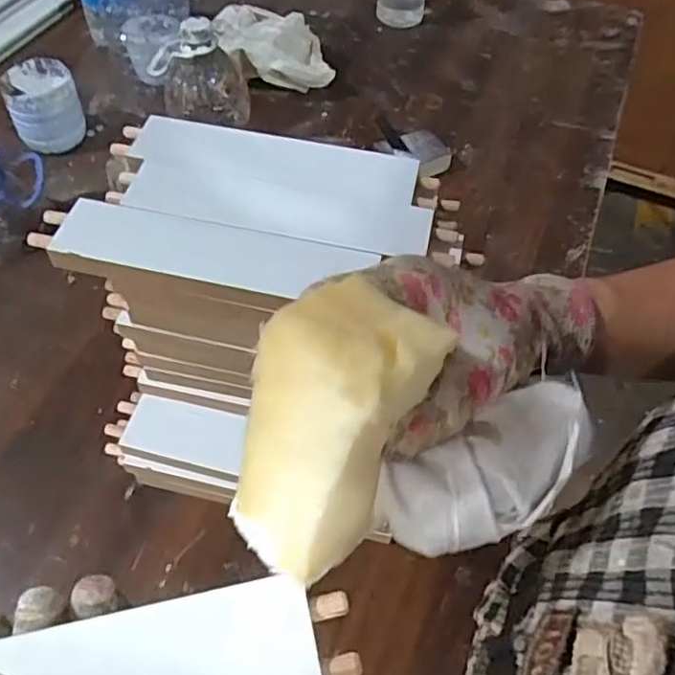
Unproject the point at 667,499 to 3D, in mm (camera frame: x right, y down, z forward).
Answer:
(121, 59, 241)

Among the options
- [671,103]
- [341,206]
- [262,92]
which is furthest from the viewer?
[671,103]

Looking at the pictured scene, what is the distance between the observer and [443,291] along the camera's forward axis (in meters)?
0.26

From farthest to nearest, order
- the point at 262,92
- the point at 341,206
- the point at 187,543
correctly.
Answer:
1. the point at 262,92
2. the point at 187,543
3. the point at 341,206

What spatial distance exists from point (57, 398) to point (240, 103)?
37.8 centimetres

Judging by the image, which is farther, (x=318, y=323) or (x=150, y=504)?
(x=150, y=504)

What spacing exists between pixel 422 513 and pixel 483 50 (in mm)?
745

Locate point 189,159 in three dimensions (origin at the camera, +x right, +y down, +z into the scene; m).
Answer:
(-0.098, -0.118, 0.426)

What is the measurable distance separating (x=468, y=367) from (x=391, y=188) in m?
0.21

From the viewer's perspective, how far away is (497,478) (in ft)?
0.80

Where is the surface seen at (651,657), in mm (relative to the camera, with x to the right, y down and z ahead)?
(94, 95, 198)

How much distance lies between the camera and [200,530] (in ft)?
1.54

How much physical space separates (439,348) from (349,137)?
56.3cm

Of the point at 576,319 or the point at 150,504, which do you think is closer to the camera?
the point at 576,319

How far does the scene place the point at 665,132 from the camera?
1.54 metres

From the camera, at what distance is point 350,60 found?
2.718 ft

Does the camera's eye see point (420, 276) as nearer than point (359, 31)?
Yes

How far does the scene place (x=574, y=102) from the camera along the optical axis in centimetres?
79.3

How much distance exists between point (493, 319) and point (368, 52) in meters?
0.69

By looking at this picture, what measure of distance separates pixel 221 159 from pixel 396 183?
11.7 cm

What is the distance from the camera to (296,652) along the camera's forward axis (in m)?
0.23

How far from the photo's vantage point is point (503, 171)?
0.71 m

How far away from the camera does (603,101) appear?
31.40 inches
